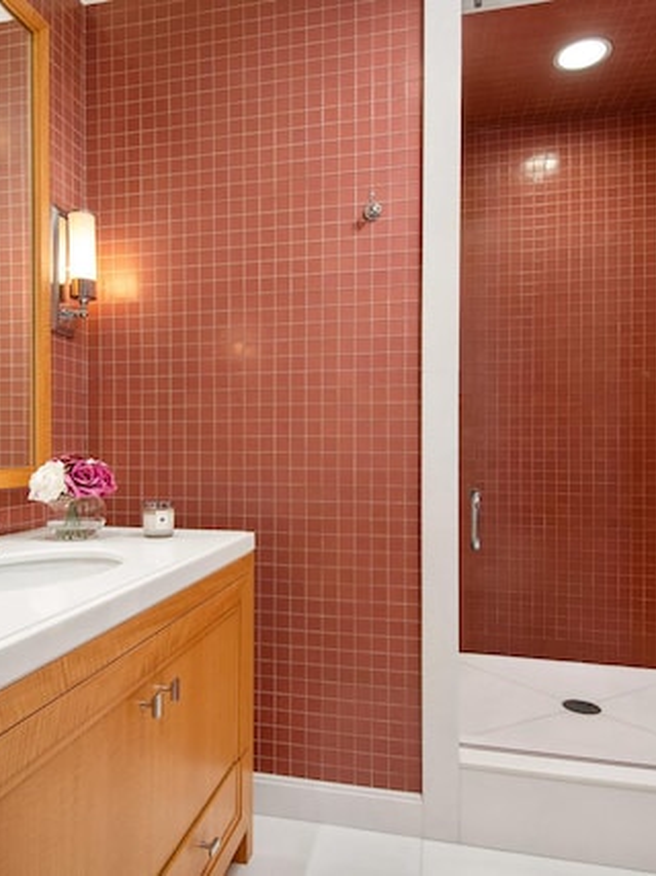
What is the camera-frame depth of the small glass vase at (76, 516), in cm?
148.1
